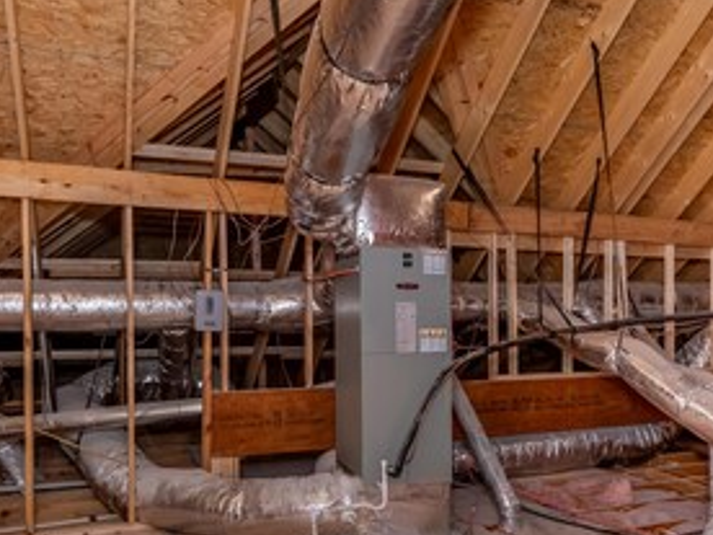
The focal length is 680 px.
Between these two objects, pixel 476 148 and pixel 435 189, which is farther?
pixel 476 148

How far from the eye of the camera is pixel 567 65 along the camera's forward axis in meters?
3.61

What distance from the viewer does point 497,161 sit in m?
4.14

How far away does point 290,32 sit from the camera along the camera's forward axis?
3.30 metres

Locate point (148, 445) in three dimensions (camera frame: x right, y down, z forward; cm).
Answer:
(-155, 136, 522)

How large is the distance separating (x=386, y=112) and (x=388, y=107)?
0.08 ft

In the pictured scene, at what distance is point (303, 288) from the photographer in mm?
3974

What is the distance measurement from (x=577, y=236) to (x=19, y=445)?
381cm

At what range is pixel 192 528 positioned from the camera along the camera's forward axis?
3.18m

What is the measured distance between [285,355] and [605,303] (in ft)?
7.58

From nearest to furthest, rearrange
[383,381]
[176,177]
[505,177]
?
[383,381], [176,177], [505,177]

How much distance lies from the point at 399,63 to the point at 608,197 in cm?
261

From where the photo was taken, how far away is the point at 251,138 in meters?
4.40

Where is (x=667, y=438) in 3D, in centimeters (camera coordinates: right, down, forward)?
(209, 115, 443)

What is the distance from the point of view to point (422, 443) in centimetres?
292

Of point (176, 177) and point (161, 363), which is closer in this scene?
point (176, 177)

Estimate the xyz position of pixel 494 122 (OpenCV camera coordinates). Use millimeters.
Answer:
(803, -821, 3907)

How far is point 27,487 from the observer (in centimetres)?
325

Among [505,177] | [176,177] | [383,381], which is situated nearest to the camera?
[383,381]

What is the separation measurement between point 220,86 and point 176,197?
606 mm

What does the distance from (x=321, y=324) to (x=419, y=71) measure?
1.66 m

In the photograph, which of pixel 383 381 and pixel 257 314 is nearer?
pixel 383 381

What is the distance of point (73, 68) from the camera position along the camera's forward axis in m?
3.19
